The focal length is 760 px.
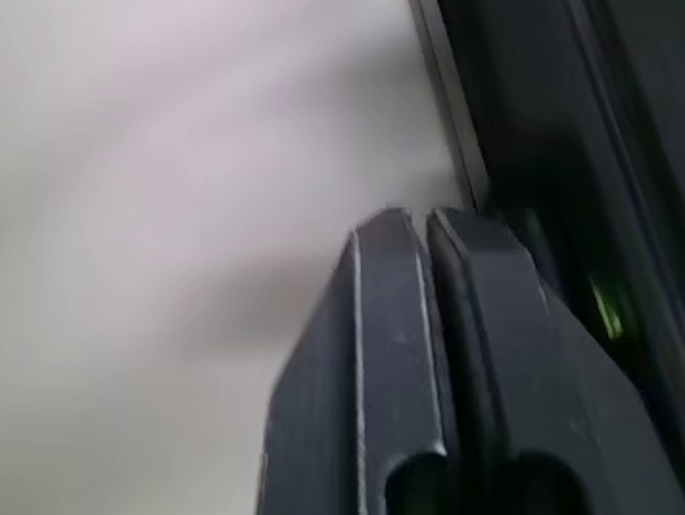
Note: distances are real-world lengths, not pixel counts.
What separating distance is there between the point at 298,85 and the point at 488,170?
0.179 ft

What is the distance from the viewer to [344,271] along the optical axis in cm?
7.6

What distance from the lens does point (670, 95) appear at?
11.4 centimetres

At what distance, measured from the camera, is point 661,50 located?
116 mm

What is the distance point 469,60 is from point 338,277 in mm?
59

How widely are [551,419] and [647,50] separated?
0.251 ft

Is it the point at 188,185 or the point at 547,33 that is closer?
the point at 547,33

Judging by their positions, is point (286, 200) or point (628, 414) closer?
point (628, 414)

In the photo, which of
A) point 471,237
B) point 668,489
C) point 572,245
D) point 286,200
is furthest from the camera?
point 286,200

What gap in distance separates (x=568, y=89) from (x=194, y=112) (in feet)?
0.255

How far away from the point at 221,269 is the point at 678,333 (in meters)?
0.082

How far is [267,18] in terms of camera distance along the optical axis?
16.0cm

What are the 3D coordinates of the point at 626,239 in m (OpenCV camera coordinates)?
(0.040, -0.003, 0.108)

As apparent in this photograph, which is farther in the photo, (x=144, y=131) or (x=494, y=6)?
(x=144, y=131)

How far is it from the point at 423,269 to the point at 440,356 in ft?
0.038

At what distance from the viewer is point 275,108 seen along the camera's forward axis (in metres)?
0.155

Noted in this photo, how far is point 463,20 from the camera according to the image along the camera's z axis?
122mm

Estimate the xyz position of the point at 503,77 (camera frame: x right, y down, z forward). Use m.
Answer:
(0.025, -0.028, 0.118)

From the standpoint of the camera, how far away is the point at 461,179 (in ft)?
0.473

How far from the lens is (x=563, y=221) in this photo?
0.112 metres

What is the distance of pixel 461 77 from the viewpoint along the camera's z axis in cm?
12.1

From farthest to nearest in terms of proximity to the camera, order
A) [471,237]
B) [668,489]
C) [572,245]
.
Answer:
[572,245] → [471,237] → [668,489]

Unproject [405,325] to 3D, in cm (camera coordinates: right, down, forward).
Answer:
(0.6, 0.6, 6.9)
